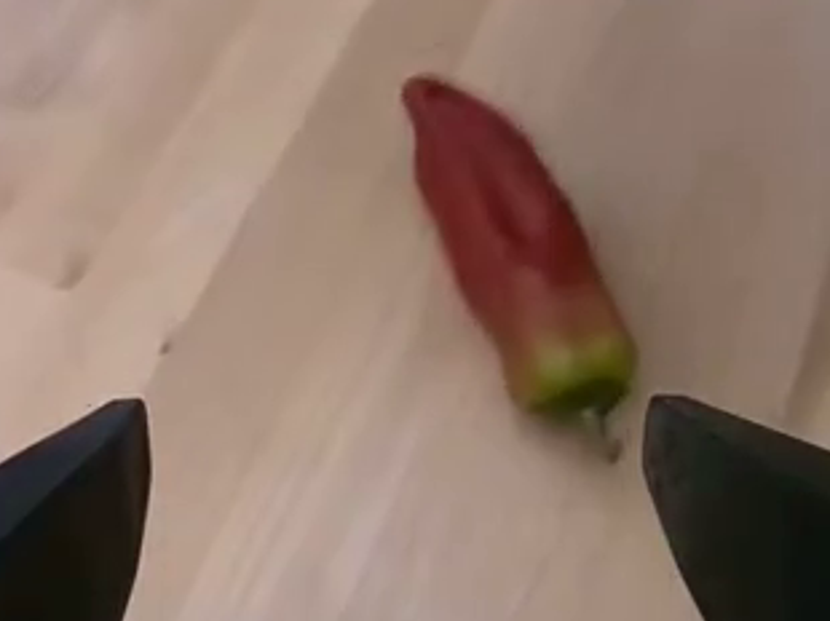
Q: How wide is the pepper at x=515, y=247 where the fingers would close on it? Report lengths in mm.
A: around 40 millimeters
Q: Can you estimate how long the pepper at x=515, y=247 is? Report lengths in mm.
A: around 128 millimeters
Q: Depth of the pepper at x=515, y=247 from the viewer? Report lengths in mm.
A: around 255 millimeters
